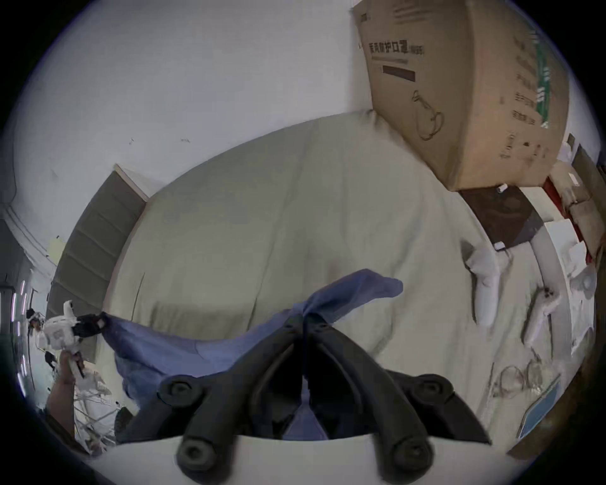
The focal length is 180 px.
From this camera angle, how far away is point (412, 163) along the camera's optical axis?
1.202 feet

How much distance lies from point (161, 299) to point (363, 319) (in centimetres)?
48.5

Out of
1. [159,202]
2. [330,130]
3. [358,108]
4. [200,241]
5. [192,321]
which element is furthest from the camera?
[159,202]

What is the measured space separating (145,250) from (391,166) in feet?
2.917

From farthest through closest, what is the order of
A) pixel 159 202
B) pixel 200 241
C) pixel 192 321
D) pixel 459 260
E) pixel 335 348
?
pixel 159 202, pixel 200 241, pixel 192 321, pixel 459 260, pixel 335 348

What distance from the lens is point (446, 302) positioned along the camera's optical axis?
199mm

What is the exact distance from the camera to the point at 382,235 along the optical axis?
0.290 metres

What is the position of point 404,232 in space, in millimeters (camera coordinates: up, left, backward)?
(18, -176, -280)

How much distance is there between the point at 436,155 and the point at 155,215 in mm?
1109

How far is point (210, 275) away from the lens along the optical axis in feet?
1.164

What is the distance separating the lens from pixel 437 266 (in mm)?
231

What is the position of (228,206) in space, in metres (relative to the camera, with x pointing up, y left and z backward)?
(0.103, 0.211, -0.472)

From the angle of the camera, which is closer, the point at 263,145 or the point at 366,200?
the point at 366,200

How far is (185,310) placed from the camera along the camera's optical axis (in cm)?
32.2

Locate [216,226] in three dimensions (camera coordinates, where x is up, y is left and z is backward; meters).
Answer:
(0.044, 0.232, -0.441)

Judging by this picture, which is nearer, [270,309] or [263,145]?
[270,309]

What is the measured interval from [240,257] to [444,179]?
0.484 metres

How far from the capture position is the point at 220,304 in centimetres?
30.8

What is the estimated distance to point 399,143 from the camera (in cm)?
42.3

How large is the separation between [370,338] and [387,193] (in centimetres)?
27.7

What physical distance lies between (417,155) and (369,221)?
10.86 inches

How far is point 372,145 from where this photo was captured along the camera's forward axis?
0.445m

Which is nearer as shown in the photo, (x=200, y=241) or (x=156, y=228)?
(x=200, y=241)
